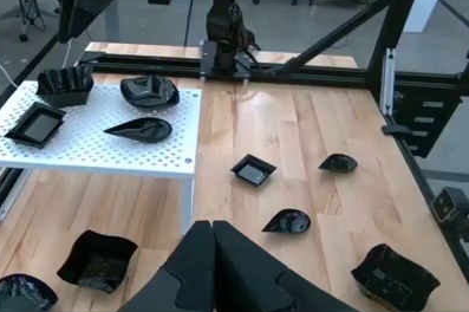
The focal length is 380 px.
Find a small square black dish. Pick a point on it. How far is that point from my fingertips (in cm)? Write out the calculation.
Where the fingertips would meet: pixel (214, 242), depth ≈ 11.0 cm
Small square black dish: pixel (253, 170), depth ≈ 69.5 cm
Forward = object depth − fingertip depth = 69.5 − 11.0 = 58.5 cm
Right of the fingertips ≈ 12.4 cm
Down from the fingertips ≈ -2.7 cm
Straight-line distance = √(forward² + right² + down²) = √(58.5² + 12.4² + (-2.7)²) = 59.9 cm
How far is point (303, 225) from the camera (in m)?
0.597
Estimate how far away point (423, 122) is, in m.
0.959
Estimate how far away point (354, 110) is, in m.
0.860
